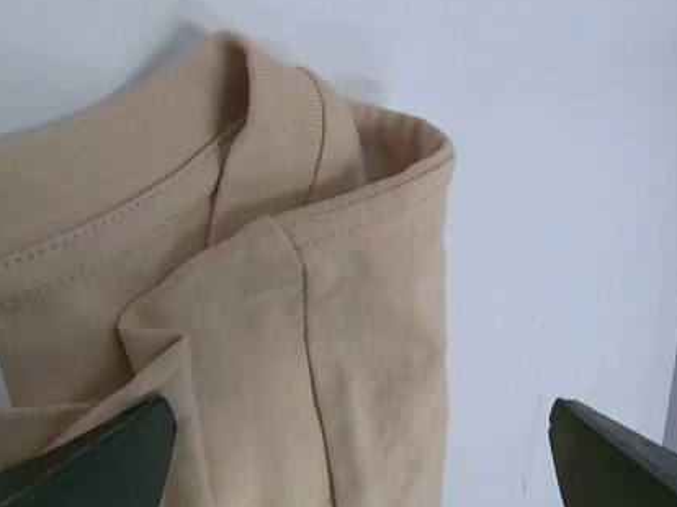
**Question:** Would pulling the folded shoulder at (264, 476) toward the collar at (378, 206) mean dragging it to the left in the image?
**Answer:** no

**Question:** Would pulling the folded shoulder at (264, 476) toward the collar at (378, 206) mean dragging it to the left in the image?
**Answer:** no

